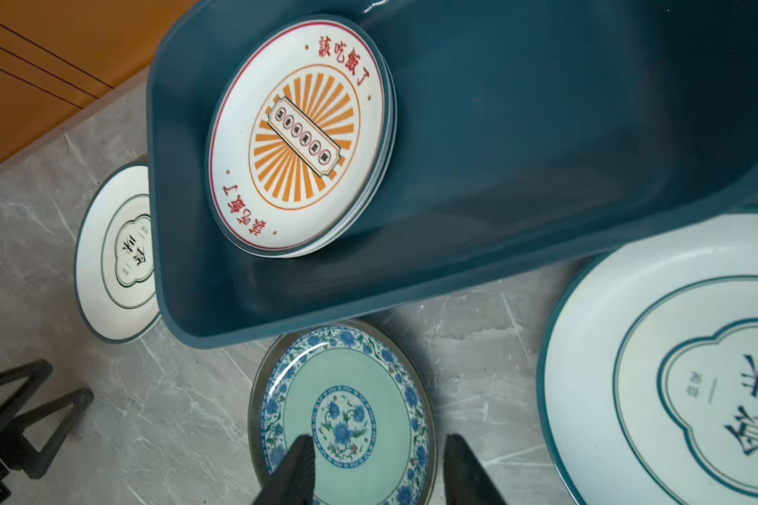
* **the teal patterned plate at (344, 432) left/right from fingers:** left: 2 cm
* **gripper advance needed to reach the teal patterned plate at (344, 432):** 10 cm
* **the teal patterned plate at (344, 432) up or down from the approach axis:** down
